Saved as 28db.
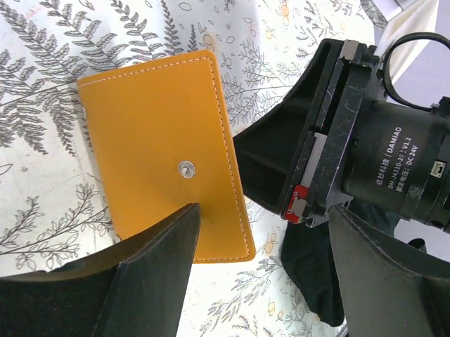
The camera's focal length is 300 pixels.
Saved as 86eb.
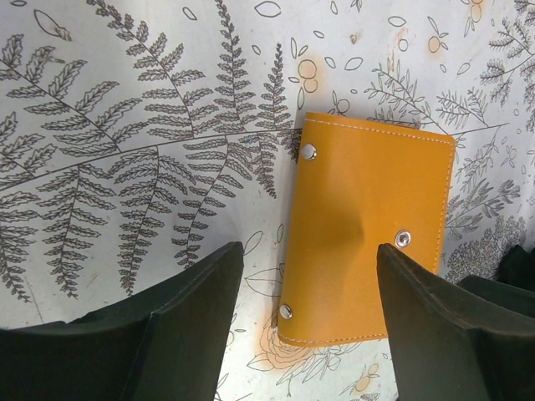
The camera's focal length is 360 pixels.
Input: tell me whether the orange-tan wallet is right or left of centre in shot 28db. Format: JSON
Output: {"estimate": "left"}
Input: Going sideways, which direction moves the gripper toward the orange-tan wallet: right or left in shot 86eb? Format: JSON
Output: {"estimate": "right"}
